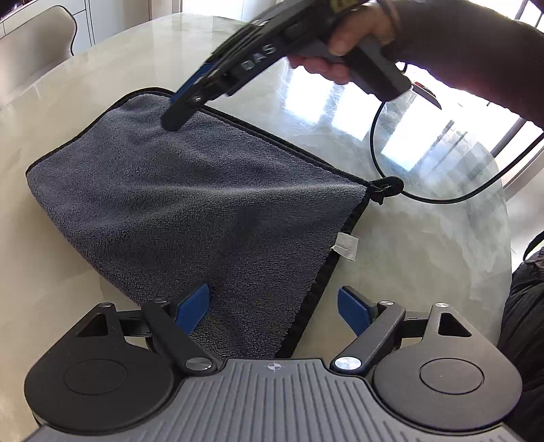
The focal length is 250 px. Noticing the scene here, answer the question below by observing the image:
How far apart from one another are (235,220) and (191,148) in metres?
0.080

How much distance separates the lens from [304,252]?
18.3 centimetres

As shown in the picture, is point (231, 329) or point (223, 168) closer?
point (231, 329)

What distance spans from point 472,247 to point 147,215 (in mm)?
328

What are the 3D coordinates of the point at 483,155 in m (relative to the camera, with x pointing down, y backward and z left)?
(-0.146, -0.355, -0.413)

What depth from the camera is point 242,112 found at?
0.260m

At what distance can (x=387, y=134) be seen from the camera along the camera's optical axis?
29.2 centimetres

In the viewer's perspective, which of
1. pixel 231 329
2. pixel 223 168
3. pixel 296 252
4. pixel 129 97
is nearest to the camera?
pixel 231 329

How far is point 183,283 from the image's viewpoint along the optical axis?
0.155 metres

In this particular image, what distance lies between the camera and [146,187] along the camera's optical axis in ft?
0.587

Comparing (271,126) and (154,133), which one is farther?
(271,126)

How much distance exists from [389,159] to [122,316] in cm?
28.9

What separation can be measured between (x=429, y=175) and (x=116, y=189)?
335 mm

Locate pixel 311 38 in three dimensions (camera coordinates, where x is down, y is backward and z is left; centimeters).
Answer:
(-11.3, -11.8, -2.3)

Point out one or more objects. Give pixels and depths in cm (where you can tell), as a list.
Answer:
- white label (345,247): 19.5 cm
- black cable (443,201)
- pale marble table (408,255): 20.6 cm
- grey-blue towel (177,204): 17.6 cm

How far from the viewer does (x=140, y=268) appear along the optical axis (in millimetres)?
152

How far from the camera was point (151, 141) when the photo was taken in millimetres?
201

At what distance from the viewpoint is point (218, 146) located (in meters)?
0.215
